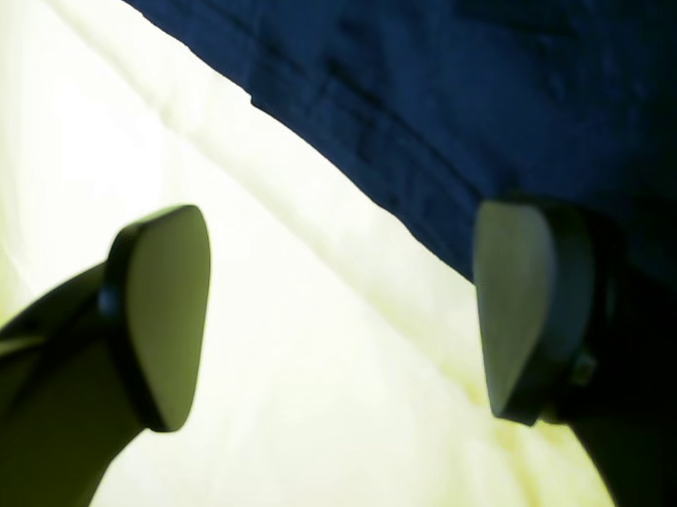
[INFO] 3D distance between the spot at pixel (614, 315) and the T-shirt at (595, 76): 92 mm.
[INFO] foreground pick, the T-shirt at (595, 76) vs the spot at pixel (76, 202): The T-shirt at (595, 76).
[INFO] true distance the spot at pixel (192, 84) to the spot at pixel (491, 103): 168 mm.
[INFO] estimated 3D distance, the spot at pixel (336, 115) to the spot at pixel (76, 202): 306 mm.
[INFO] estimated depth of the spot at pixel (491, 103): 161 mm.
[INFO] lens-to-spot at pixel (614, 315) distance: 72 mm.
